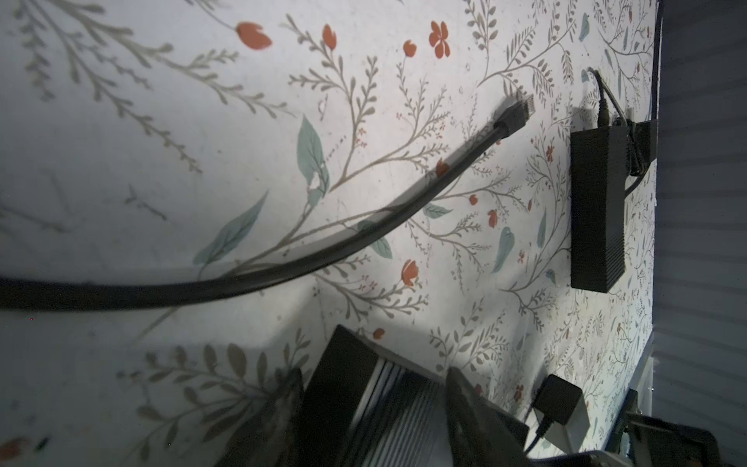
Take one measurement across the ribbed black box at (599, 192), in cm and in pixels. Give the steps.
Real size ≈ 13.8 cm
Edge pixels: (599, 128), (599, 291)
Size in the image = 291 - 128 = 163 px
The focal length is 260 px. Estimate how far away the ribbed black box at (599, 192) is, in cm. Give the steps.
Depth = focal length × real size / size in the image = 260 × 13.8 / 163 = 22.0 cm
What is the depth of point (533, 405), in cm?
22.5
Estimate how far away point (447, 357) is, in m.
0.151
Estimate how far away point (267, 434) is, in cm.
6.6
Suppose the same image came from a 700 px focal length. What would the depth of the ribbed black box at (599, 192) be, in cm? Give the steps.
Depth = focal length × real size / size in the image = 700 × 13.8 / 163 = 59.3 cm
